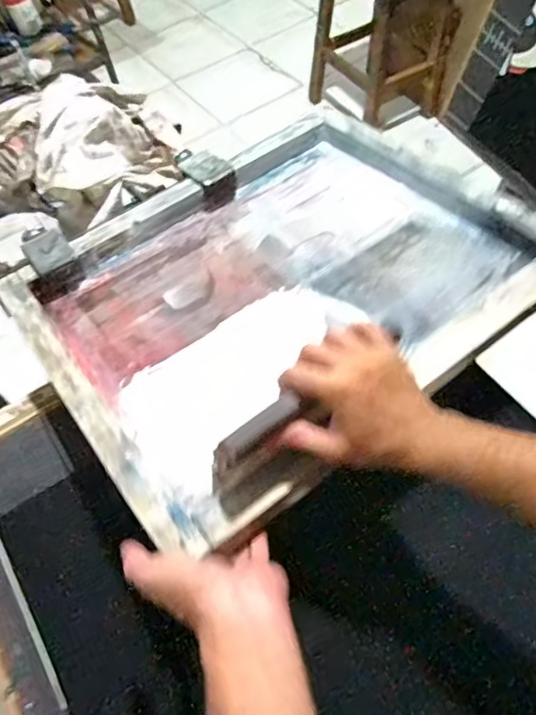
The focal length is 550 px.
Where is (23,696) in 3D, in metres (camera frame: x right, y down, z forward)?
(-0.227, 0.316, 0.510)

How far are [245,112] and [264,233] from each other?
187.9 centimetres

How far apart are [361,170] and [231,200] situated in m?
0.194

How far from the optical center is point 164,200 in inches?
30.41

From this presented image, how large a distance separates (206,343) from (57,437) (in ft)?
0.713

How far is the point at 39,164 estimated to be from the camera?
2.737ft

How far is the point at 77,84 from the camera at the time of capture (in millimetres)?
853

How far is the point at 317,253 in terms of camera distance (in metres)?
0.703

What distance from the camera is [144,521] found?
0.473 meters

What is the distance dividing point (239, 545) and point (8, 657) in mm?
259

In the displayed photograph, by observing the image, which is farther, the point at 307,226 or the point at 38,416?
the point at 307,226

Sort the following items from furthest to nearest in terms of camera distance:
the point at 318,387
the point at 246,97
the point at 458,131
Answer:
the point at 246,97, the point at 458,131, the point at 318,387

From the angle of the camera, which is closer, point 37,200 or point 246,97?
point 37,200

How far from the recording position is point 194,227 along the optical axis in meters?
0.770

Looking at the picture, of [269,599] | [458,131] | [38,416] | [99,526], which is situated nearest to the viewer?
[269,599]

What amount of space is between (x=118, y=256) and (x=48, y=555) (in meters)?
0.378

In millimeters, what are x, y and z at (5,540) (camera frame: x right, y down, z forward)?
(-284, 198, 593)

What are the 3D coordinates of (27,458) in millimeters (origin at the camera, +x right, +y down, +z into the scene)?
(-285, 119, 650)

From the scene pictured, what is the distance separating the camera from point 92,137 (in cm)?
84.0

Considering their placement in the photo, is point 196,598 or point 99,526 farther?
point 99,526

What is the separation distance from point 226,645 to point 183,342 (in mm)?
381

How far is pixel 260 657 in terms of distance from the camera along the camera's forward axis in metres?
0.327

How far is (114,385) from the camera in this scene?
613 millimetres
